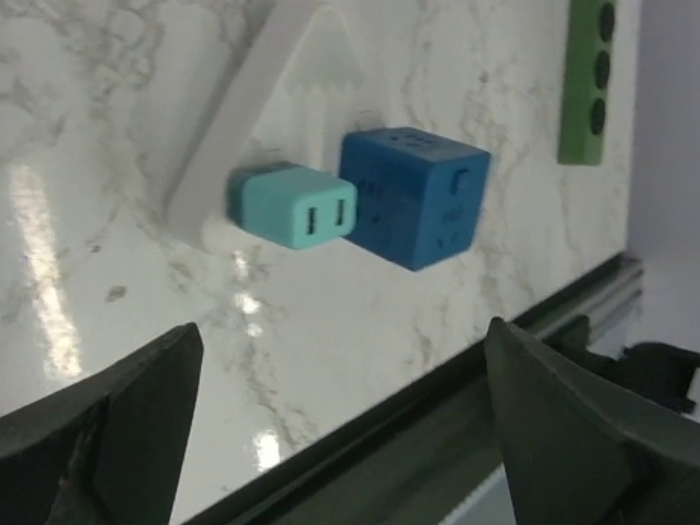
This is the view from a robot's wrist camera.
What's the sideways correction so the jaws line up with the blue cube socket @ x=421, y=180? Right by 3.8 cm.
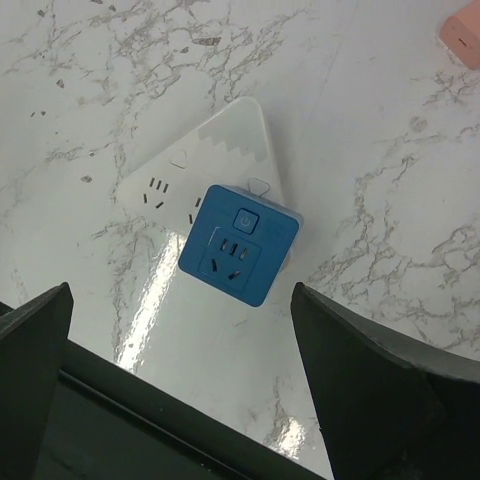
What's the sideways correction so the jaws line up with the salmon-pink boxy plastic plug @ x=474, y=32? Right by 21.3 cm.
